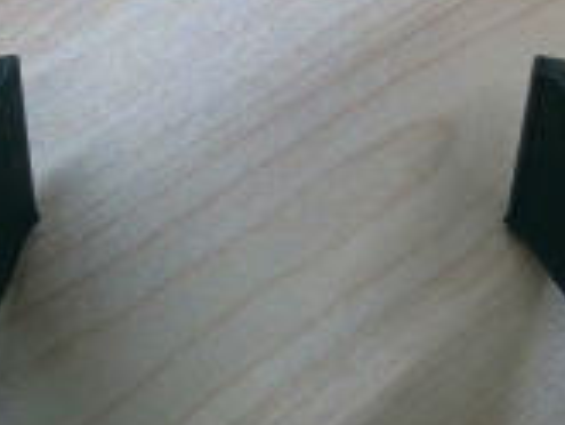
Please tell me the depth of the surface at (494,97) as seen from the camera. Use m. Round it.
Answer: 0.11 meters
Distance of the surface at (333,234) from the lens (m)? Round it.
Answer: 0.10 meters
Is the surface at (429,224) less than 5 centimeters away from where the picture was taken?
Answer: No
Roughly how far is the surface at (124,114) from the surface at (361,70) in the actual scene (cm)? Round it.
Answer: 4 centimeters
